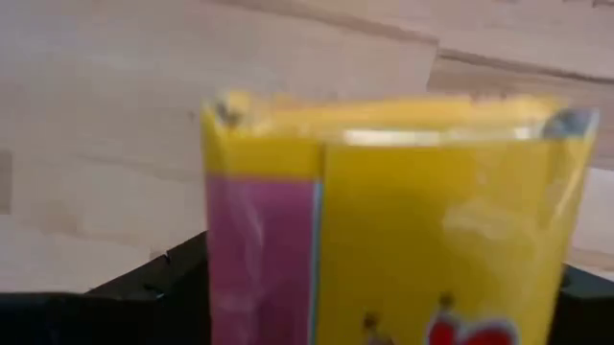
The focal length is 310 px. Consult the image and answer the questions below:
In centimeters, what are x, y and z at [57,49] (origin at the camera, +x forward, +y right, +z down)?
(14.0, -11.6, -5.6)

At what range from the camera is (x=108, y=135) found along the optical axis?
0.148 meters

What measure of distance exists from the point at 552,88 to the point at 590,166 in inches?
1.81

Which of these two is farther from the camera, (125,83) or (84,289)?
(84,289)

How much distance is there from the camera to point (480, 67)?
14.6cm

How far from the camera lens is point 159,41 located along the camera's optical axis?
140 mm

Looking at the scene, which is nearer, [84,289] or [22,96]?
[22,96]

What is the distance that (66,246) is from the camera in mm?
160

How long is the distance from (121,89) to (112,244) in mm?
80

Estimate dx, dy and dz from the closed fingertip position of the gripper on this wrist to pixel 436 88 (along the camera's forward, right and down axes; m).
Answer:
(0.038, 0.049, -0.058)

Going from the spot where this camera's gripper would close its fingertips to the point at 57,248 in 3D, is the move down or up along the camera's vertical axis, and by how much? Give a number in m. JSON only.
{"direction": "down", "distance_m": 0.021}

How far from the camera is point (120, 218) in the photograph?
0.157 metres

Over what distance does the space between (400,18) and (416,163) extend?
114 mm

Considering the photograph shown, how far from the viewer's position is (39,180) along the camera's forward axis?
0.152 m

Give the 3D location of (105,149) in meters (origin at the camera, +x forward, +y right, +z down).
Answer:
(0.150, -0.101, -0.011)

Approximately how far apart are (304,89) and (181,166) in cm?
7.1

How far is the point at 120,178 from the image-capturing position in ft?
0.502

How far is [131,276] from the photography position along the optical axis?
0.206 ft

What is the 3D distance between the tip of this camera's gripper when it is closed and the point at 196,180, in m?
0.083

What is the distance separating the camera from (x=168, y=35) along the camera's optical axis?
0.458 feet

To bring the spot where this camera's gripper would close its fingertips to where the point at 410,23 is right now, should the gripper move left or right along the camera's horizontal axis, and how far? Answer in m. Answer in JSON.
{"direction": "right", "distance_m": 0.034}

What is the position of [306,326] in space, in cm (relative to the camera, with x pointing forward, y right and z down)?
(5.6, -0.1, 2.8)

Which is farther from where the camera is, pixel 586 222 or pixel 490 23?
pixel 586 222

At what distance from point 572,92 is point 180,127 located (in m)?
0.190

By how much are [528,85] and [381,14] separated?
7.9 centimetres
